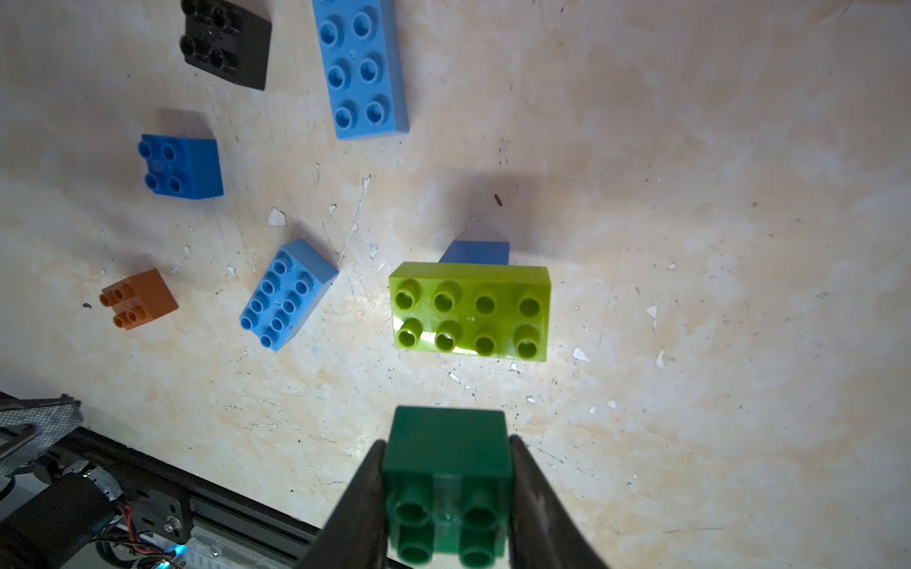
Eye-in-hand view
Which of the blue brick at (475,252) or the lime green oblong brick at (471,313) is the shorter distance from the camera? The lime green oblong brick.
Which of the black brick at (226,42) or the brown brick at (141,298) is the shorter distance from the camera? The black brick.
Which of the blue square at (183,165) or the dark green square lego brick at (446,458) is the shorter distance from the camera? The dark green square lego brick.
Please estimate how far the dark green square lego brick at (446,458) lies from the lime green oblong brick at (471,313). 5.7 centimetres.
